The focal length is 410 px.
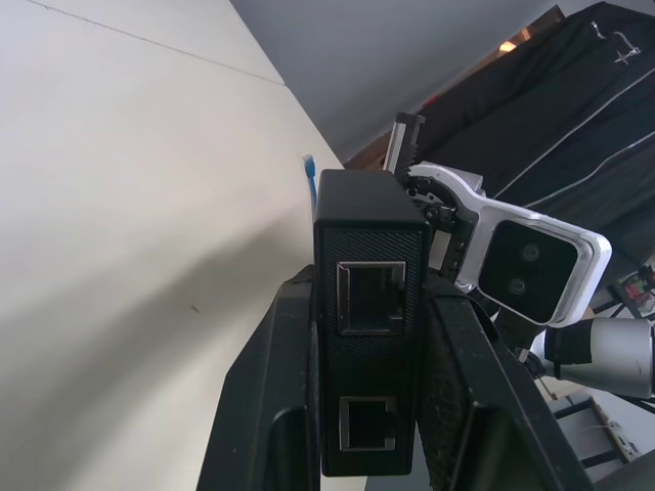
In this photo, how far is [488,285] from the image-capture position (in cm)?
17.9

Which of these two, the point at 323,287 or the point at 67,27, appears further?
the point at 67,27

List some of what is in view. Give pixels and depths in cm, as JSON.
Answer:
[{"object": "box", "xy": [368, 226], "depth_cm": 7.3}]

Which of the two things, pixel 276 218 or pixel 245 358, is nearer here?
pixel 245 358

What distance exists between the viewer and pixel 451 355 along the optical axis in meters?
0.064

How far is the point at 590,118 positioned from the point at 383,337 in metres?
0.935

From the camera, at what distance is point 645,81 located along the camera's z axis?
78.5cm

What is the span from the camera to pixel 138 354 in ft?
0.615

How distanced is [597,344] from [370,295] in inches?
13.08

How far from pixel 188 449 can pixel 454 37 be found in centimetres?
96.3

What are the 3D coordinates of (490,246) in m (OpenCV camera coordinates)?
(0.071, -0.001, 0.174)

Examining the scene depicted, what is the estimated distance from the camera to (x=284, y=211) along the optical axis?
403 mm

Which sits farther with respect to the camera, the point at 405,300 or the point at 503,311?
the point at 503,311

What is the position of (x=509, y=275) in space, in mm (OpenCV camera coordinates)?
(77, 12, 170)

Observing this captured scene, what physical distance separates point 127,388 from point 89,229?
8.2 cm

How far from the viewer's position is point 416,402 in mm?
80

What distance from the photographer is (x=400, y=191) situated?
96 mm

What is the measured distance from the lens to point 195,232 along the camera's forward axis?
271 mm
